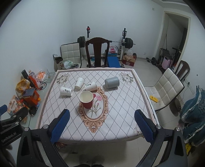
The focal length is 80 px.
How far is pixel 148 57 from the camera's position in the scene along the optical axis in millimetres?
2629

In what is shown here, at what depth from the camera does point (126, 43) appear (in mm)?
1852

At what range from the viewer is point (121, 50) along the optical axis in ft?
7.24

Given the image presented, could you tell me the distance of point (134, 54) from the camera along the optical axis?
7.526ft

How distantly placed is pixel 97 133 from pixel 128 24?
261.6cm

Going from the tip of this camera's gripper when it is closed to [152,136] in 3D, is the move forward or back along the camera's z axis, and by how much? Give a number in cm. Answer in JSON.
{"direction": "back", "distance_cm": 6.9}

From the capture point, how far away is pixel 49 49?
907 mm

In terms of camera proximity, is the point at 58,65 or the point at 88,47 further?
the point at 88,47

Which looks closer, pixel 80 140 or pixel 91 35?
pixel 80 140

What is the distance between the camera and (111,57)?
6.598 feet

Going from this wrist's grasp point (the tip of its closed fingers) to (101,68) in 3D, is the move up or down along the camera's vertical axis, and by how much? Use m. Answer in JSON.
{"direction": "up", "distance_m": 0.242}

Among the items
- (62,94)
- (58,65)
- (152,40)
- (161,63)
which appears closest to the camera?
(62,94)

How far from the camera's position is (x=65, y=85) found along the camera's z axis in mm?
677

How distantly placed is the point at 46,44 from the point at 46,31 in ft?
0.72

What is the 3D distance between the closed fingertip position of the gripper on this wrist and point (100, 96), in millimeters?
482

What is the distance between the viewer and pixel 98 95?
0.61 meters

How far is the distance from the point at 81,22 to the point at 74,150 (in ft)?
9.15

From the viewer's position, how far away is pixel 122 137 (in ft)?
1.33

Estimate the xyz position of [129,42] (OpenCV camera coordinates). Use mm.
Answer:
(750, -1206, 1786)

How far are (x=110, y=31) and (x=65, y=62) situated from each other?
157.4 cm

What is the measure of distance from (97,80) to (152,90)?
89.9 cm

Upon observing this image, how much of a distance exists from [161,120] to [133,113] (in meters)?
1.14

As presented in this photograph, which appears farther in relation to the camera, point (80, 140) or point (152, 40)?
point (152, 40)

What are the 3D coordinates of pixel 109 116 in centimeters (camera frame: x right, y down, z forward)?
(5.1, 19.2, 50.3)

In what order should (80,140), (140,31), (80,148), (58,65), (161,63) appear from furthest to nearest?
(161,63) > (140,31) > (58,65) > (80,148) > (80,140)

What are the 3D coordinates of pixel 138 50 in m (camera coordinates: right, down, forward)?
(1.293, -1.322, 2.389)

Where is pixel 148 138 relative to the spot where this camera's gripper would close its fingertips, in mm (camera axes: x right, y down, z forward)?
(54, 24, -62)
